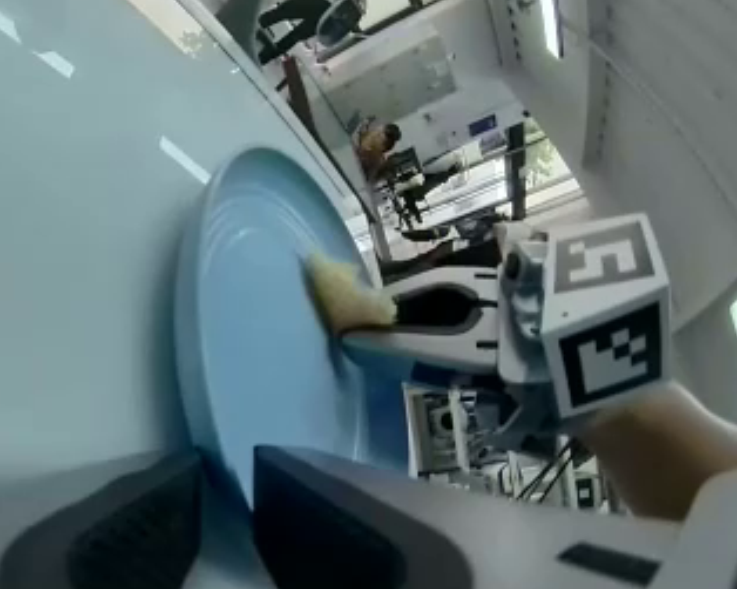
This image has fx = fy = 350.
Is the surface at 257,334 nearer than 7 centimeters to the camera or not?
No.
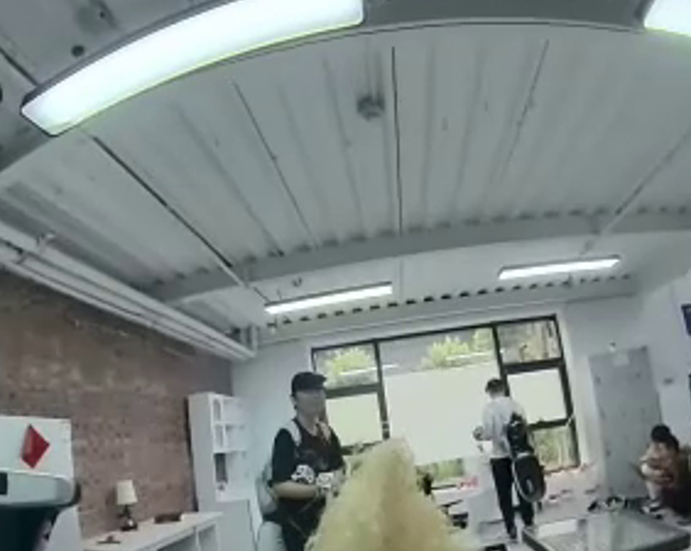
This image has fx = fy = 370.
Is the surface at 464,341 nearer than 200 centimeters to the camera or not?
No.
